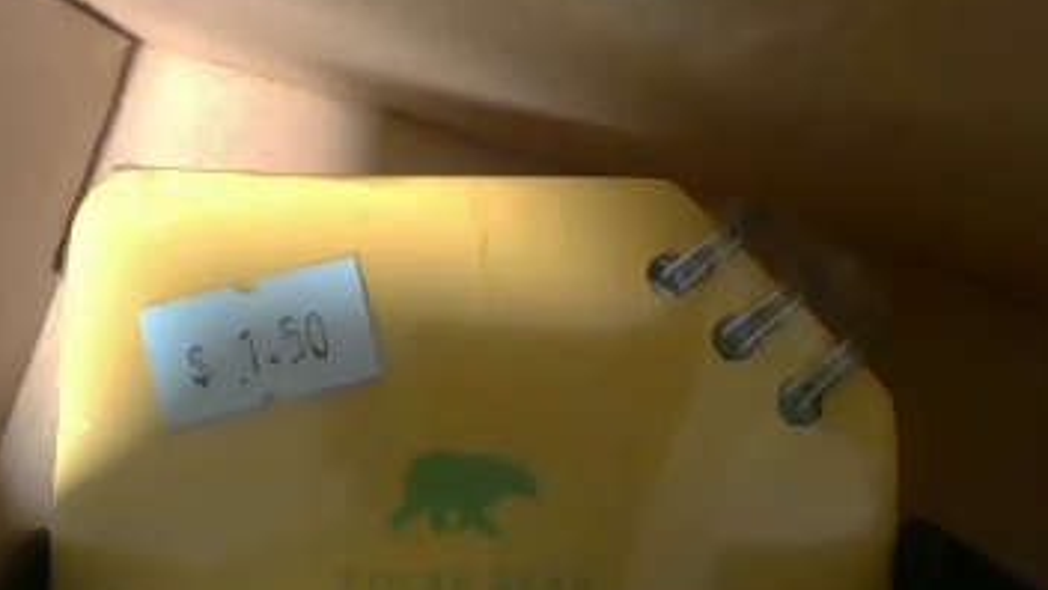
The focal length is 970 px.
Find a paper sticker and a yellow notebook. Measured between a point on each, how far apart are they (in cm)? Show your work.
Paper sticker: pixel (260, 344), depth ≈ 8.8 cm
Yellow notebook: pixel (465, 406), depth ≈ 8.7 cm
Difference in the image plane ≈ 1.9 cm
Depth difference = 8.8 - 8.7 = 0.1 cm
Total distance = √(difference in the image plane² + depth difference²) = √(1.9² + 0.1²) = 1.9 cm
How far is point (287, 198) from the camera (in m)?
0.091
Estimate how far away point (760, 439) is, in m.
0.086
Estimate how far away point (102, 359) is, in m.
0.087
